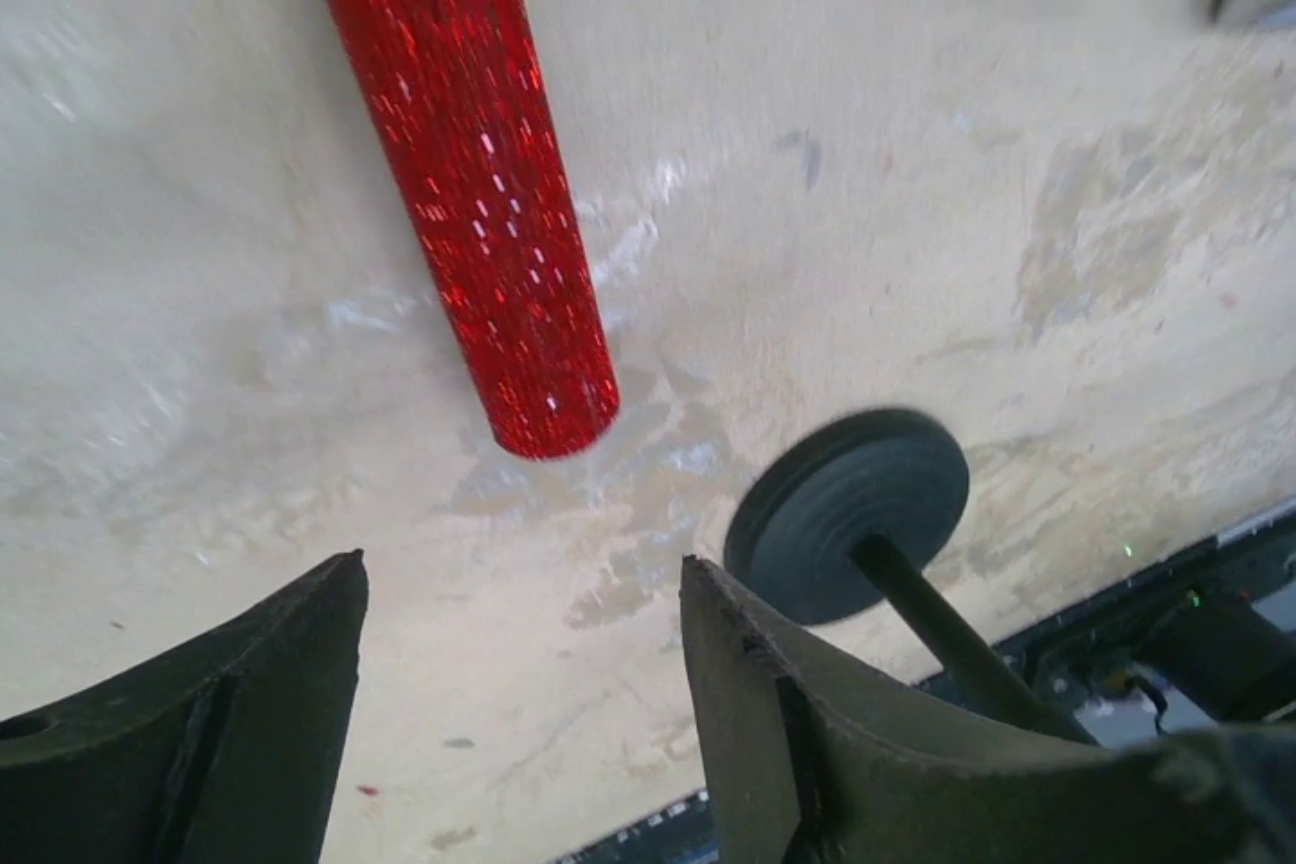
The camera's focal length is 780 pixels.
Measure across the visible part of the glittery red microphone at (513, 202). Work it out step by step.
Actual size ≈ 3.6 cm
Endpoints: (419, 238), (566, 183)
Size in pixels = √((566 - 419)² + (238 - 183)²) = 157 px
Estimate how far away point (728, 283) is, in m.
0.247
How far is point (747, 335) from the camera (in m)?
0.262
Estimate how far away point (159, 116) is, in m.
0.173
